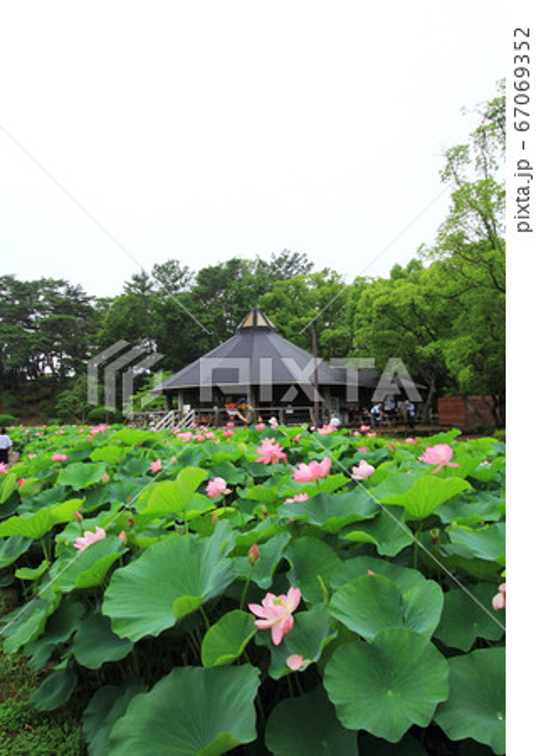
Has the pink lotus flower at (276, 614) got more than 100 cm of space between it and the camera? yes
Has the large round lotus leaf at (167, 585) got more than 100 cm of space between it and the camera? yes
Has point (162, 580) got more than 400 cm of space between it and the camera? no
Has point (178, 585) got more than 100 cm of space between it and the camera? yes
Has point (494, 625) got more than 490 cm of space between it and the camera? no
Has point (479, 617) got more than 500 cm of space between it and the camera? no
